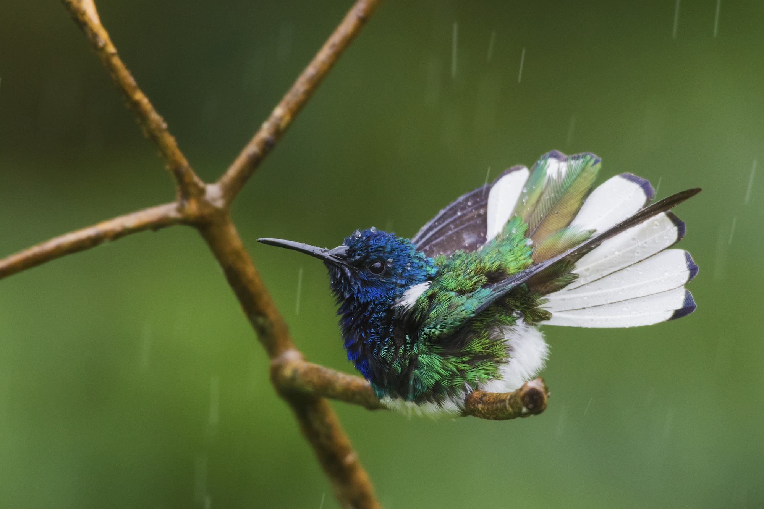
### How far is it from pixel (403, 257) over to the white-necked jacobin hummingbird at (505, 279) (cm)? Answer in a sentence.
The distance of pixel (403, 257) from the white-necked jacobin hummingbird at (505, 279) is about 2.5 cm.

### What's the camera's distance to pixel (494, 364) (cm)? Answer in a sentence.
From where the picture was taken, pixel (494, 364) is about 21.7 cm away.

### Looking at this photo, what's the depth of the thin twig at (364, 396) (cm)? Answer in a sentence.
From the viewpoint of this photo, the thin twig at (364, 396) is 22.0 cm away.

### Find the real distance, not the image one, between pixel (494, 364) and the thin twig at (364, 396). I need it in cm. Answer in a sentence.
Taking depth into account, pixel (494, 364) and the thin twig at (364, 396) are 3.0 cm apart.

### Find the distance between pixel (488, 217) and pixel (517, 335). I need it in cm. Answer in a sentence.
The actual distance between pixel (488, 217) and pixel (517, 335) is close to 3.6 cm.

### What depth would a depth sensor at the camera report for the white-necked jacobin hummingbird at (505, 279) (cm)? Answer in a sentence.
Relative to the camera, the white-necked jacobin hummingbird at (505, 279) sits at a depth of 21.1 cm.

